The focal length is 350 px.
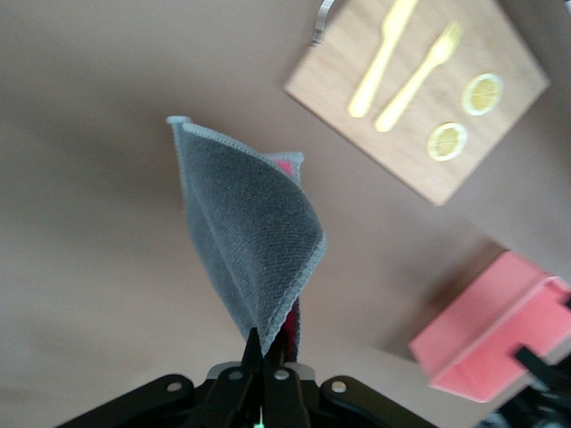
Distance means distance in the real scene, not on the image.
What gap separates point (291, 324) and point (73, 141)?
0.370 meters

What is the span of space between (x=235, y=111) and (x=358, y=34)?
175 millimetres

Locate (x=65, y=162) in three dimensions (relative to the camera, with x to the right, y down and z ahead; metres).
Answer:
(-0.261, -0.065, 0.401)

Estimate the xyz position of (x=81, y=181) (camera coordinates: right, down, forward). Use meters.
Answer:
(-0.251, -0.044, 0.417)

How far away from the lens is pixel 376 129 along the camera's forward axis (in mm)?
479

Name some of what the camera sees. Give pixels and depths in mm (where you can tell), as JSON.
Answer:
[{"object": "dark grey cloth", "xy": [249, 223], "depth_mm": 157}, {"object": "bin", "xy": [487, 343]}]

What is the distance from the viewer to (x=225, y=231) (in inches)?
6.48

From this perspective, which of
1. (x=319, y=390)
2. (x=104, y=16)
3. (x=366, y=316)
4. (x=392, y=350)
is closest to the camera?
(x=319, y=390)

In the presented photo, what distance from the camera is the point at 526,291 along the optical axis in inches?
26.07

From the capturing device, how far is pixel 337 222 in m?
0.554

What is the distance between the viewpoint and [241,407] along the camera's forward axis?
10.0cm

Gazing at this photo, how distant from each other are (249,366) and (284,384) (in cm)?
2.0

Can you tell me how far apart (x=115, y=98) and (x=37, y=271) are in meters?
0.263

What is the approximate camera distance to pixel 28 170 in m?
0.395

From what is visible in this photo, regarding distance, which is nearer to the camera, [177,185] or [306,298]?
[177,185]

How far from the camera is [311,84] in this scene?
428 millimetres

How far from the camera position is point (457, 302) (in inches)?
29.19

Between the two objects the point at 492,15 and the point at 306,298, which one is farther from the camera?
the point at 306,298
